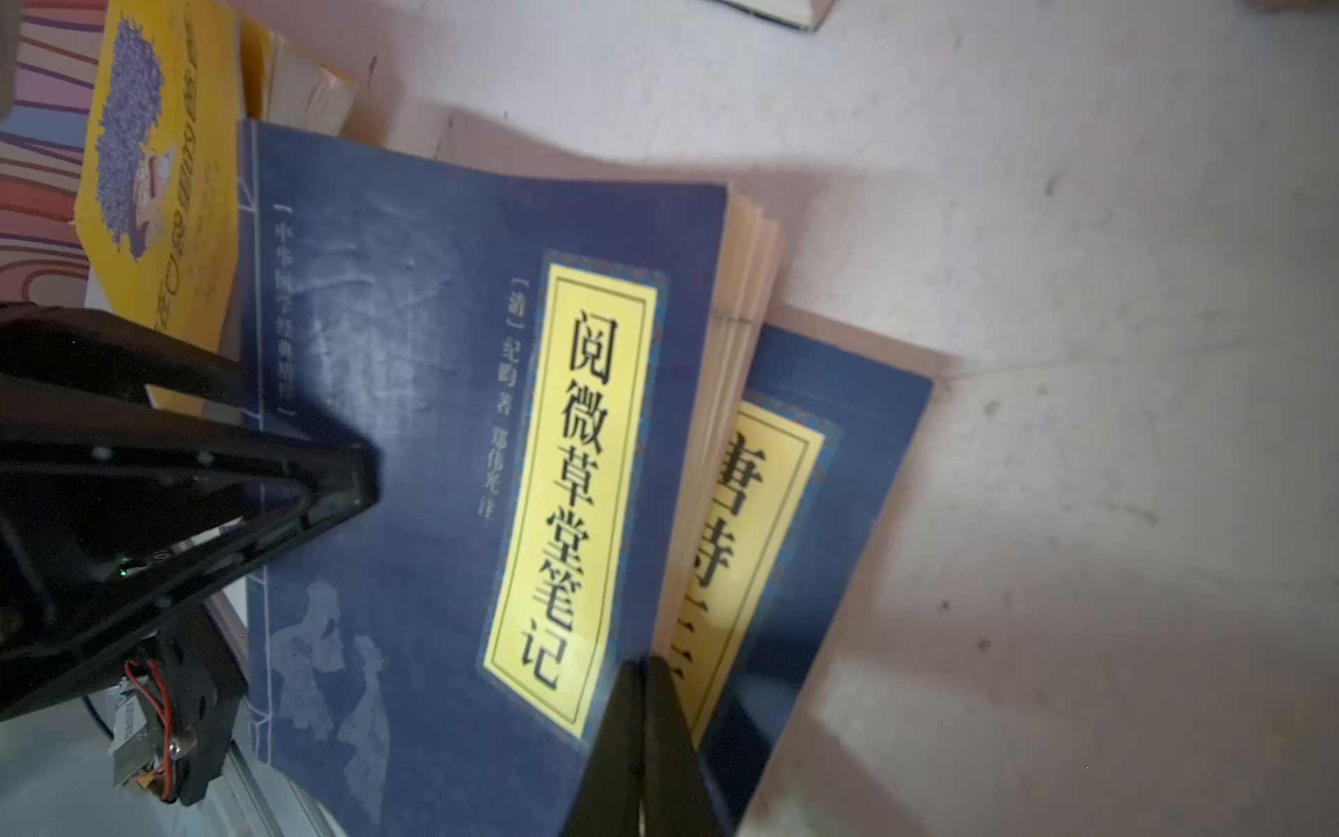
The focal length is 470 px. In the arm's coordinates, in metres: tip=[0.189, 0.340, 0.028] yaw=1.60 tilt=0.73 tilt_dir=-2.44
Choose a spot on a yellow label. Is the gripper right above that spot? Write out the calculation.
Yellow label: pixel (555, 602)
Spot straight below the gripper: (685, 654)
Offset right in the image ≈ -0.023 m
Offset up in the image ≈ 0.013 m
Image right, in the arm's axes = (cos(yaw), sin(yaw)) = (cos(1.60), sin(1.60)) = (-0.029, 1.000)
Image up, in the arm's axes = (-sin(yaw), cos(yaw)) = (-1.000, -0.029)
Move = offset right × image right + offset up × image up = -0.023 × (-0.029, 1.000) + 0.013 × (-1.000, -0.029) = (-0.012, -0.023) m
Goal = tip + move = (0.189, 0.340) + (-0.012, -0.023) = (0.177, 0.317) m
Length of the move = √((-0.012)² + (-0.023)²) = 0.026 m
Lined up (within 0.02 m)? 0.026 ≥ 0.02, so no
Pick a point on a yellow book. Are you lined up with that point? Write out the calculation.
Yellow book: pixel (155, 204)
Spot straight below the gripper: (685, 654)
Offset right in the image ≈ -0.226 m
Offset up in the image ≈ 0.142 m
Image right, in the arm's axes = (cos(yaw), sin(yaw)) = (cos(1.60), sin(1.60)) = (-0.029, 1.000)
Image up, in the arm's axes = (-sin(yaw), cos(yaw)) = (-1.000, -0.029)
Move = offset right × image right + offset up × image up = -0.226 × (-0.029, 1.000) + 0.142 × (-1.000, -0.029) = (-0.135, -0.230) m
Goal = tip + move = (0.189, 0.340) + (-0.135, -0.230) = (0.054, 0.110) m
Length of the move = √((-0.135)² + (-0.230)²) = 0.267 m
Lined up (within 0.02 m)? 0.267 ≥ 0.02, so no
